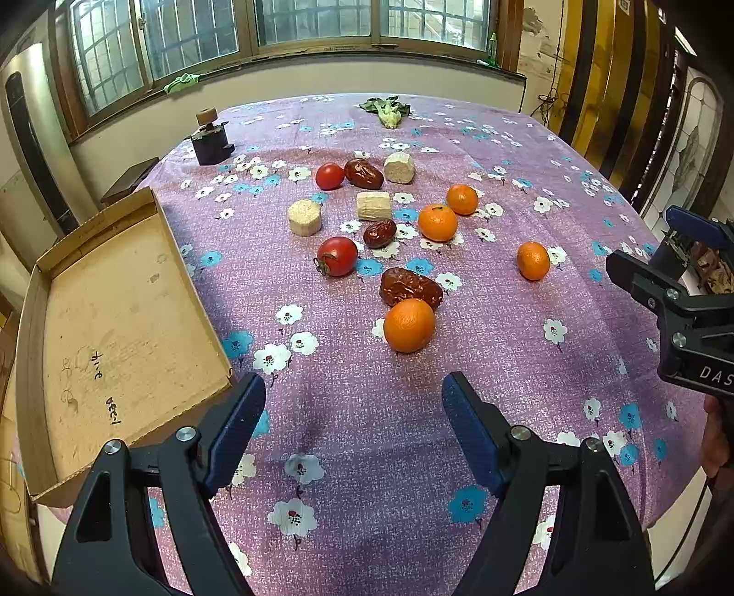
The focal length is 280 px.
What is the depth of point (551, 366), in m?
0.166
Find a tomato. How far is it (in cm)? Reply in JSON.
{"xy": [337, 256], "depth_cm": 20.4}
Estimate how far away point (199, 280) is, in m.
0.224
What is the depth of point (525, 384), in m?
0.159
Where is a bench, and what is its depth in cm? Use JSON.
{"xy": [358, 459], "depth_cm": 13.8}
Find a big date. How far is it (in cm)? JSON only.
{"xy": [410, 288], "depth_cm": 18.1}
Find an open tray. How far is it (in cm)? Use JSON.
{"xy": [114, 330], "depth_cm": 17.8}
